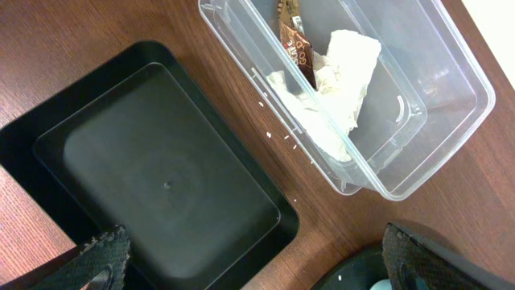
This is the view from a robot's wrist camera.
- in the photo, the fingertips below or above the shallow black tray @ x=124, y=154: Below.
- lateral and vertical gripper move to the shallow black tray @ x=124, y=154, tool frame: 15 cm to the left; 7 cm down.
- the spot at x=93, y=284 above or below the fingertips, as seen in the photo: Below.
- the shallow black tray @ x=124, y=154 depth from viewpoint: 30 cm.
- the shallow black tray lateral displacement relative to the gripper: 15 cm to the left.
